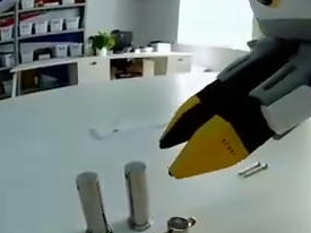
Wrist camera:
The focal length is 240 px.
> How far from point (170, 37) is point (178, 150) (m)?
Close to 4.67 meters.
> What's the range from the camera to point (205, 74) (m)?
Looks like 1.23 meters.
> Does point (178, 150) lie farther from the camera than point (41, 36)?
no
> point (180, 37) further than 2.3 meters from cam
yes
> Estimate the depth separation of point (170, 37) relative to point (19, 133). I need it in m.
Roughly 4.27 meters farther from the camera.
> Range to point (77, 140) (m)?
Looks like 0.42 meters.
